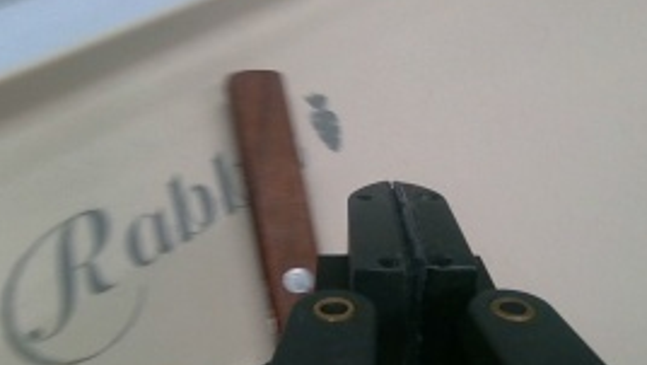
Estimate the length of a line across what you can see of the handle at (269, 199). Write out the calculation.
Real span ≈ 1.4 cm
Edge pixels: (250, 204), (304, 192)
Span in pixels = √((304 - 250)² + (204 - 192)²) = 55 px
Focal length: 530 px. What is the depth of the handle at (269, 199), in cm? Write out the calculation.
Distance from the camera = focal length × real span / span in pixels = 530 × 1.4 / 55 = 13.5 cm
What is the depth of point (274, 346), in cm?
12.5
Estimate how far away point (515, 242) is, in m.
0.154
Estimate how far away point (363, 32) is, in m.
0.174
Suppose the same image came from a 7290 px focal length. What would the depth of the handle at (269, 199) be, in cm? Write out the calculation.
Distance from the camera = focal length × real span / span in pixels = 7290 × 1.4 / 55 = 185.6 cm
